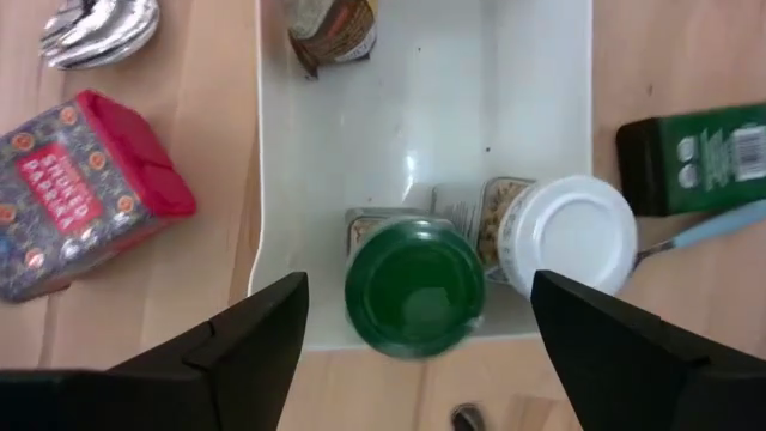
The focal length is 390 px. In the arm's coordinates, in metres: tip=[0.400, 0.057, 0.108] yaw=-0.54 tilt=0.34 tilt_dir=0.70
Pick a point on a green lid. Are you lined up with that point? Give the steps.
Green lid: pixel (415, 274)
Going straight down, the gripper lands at: (417, 281)
Offset right in the picture ≈ 0.000 m
Offset up in the picture ≈ 0.002 m
Picture right, in the arm's axes = (cos(yaw), sin(yaw)) = (cos(-0.54), sin(-0.54)) = (0.858, -0.514)
Picture up, in the arm's axes = (-sin(yaw), cos(yaw)) = (0.514, 0.858)
Move = offset right · picture right + offset up · picture up = 0.000 · (0.858, -0.514) + 0.002 · (0.514, 0.858) = (0.001, 0.002) m
Target = tip + move = (0.400, 0.057) + (0.001, 0.002) = (0.401, 0.059) m
Distance to move = √(0.001² + 0.002²) = 0.002 m
Lined up (within 0.02 m)? 0.002 < 0.02, so yes
